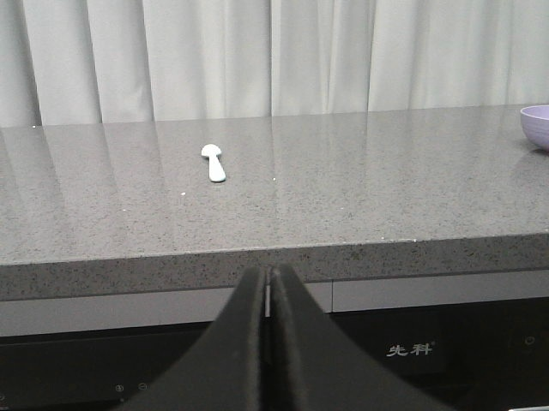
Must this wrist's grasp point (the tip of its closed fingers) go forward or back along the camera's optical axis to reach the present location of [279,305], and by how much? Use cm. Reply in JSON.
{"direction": "back", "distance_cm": 4.7}

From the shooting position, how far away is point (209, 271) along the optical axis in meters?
0.407

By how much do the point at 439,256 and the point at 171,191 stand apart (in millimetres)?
327

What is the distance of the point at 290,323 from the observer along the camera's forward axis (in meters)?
0.076

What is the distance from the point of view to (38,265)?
1.293 ft

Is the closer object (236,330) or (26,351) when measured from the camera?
(236,330)

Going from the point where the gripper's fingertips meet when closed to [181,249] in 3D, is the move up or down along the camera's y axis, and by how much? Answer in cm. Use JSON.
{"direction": "down", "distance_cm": 2.9}

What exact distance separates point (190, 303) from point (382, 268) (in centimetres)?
19.2

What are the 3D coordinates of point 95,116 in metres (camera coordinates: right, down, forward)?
(-0.391, -0.162, 0.982)

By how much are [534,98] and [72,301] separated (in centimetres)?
107.7

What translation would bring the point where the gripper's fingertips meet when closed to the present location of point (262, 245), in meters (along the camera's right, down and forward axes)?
(-0.003, 0.025, 0.284)

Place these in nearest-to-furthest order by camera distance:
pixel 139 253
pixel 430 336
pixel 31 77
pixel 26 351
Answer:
pixel 139 253 → pixel 26 351 → pixel 430 336 → pixel 31 77

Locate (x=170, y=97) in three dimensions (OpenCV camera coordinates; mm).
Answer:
(-218, -206, 972)

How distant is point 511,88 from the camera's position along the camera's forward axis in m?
1.019

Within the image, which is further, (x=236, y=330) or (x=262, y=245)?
(x=262, y=245)

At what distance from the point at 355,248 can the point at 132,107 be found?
2.401 ft

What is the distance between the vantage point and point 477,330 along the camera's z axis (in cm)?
46.2

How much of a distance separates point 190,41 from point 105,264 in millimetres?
671

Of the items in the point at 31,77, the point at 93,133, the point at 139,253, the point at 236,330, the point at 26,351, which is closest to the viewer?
the point at 236,330

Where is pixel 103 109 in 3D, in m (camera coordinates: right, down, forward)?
(-0.369, -0.178, 0.972)

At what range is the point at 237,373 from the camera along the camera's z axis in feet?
0.223

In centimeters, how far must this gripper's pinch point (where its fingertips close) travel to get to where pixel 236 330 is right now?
4.6

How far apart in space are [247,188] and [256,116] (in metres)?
0.479

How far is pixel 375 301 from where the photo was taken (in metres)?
0.438

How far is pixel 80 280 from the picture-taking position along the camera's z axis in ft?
1.320

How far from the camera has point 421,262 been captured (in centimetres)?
41.6
